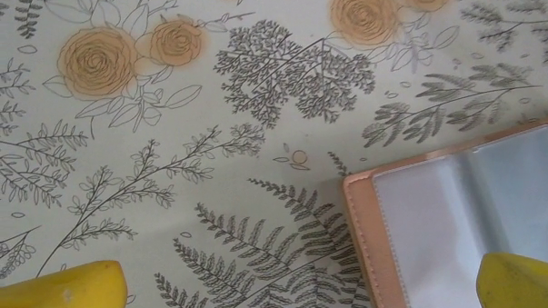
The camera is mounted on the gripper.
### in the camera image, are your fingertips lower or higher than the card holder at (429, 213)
In the camera image, the fingertips appear lower than the card holder at (429, 213).

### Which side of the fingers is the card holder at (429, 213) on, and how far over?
Something like 6.5 centimeters right.

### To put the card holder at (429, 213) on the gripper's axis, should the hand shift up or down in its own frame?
In gripper coordinates, pointing straight at the card holder at (429, 213) requires the gripper to move down.

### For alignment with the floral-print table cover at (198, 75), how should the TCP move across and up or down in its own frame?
The gripper should go 5.3 centimeters left and 2.3 centimeters up.

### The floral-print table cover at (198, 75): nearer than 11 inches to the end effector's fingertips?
Yes

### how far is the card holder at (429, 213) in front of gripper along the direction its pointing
Around 7.3 centimeters forward.

